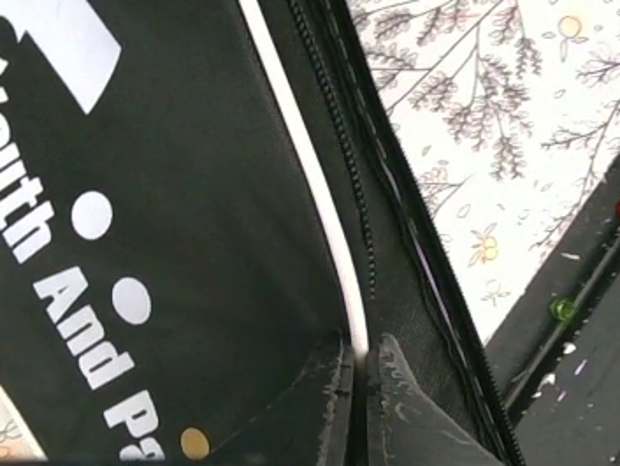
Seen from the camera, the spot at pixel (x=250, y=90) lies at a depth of 15.9 cm.
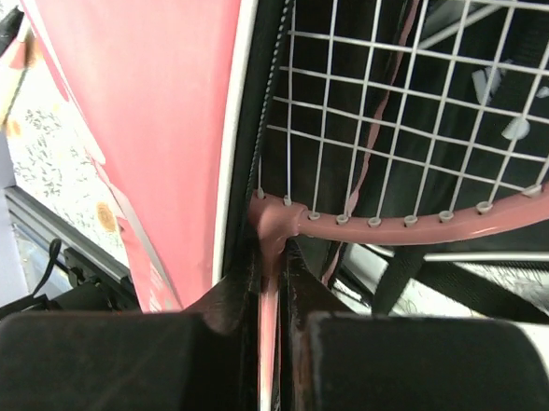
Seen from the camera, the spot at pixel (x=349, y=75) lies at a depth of 15.8 cm.
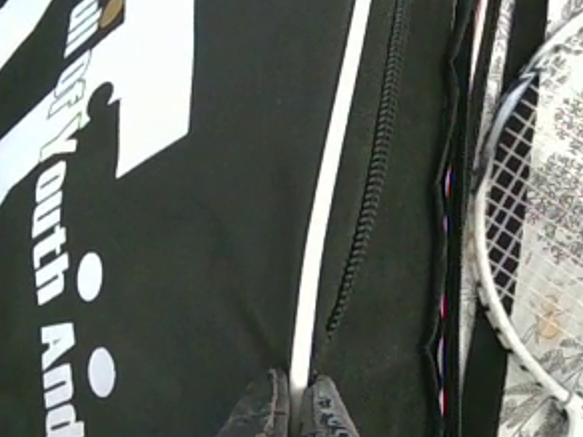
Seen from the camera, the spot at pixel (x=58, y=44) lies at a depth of 25.6 cm.
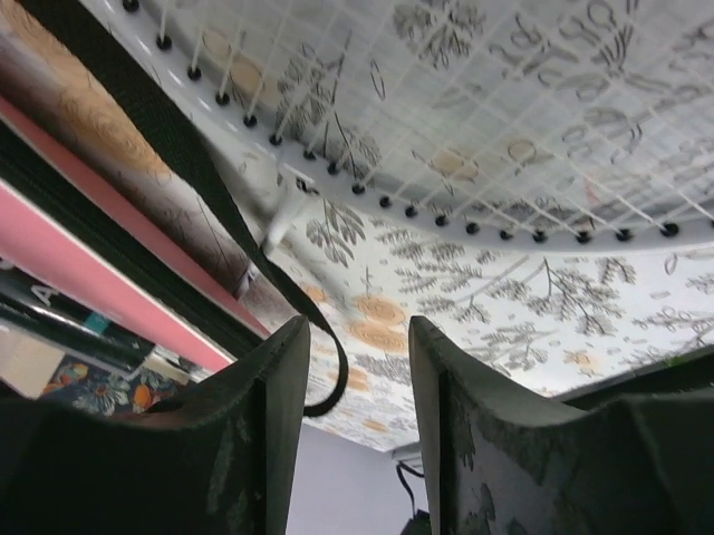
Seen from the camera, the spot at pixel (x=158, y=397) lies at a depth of 68.2 cm.
